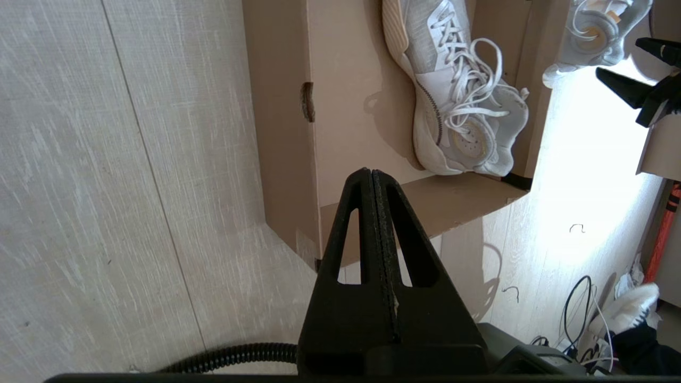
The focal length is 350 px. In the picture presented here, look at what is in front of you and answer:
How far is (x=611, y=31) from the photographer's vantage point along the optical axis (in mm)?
443

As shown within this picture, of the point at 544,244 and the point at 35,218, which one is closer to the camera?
the point at 35,218

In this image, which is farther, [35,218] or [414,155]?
[414,155]

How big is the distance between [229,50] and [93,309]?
0.27 m

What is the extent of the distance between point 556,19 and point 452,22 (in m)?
0.11

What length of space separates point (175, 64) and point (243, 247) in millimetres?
194

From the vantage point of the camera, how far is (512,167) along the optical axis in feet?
1.41

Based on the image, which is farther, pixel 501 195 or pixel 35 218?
pixel 501 195

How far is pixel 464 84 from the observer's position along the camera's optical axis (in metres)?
0.38

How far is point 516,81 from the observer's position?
1.337ft

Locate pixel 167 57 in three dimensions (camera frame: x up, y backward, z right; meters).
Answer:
(0.116, -0.289, -0.144)

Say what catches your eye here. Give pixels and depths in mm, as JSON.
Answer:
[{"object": "sneaker", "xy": [457, 107], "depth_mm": 378}]

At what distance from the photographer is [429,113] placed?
40.8 centimetres

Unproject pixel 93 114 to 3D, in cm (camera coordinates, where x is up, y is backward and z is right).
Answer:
(6.5, -27.3, -19.6)

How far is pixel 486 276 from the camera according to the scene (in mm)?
673

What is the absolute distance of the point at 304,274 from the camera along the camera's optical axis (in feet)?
1.42

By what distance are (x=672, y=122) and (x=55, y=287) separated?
1.19 metres

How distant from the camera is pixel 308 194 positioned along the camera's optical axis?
0.909ft
